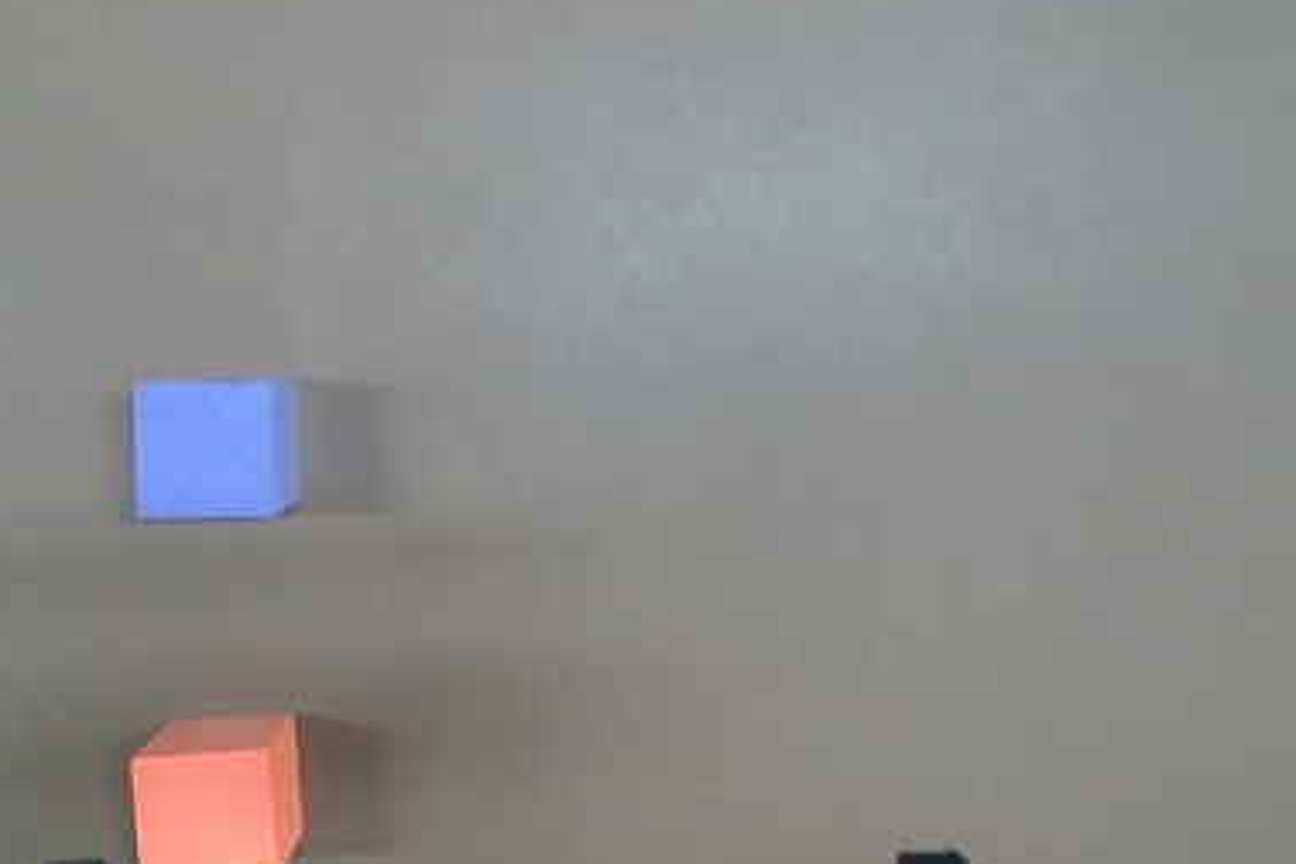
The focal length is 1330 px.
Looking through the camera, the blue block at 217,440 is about 0.580 m away.
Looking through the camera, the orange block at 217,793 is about 0.591 m away.
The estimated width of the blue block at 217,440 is 0.069 m.
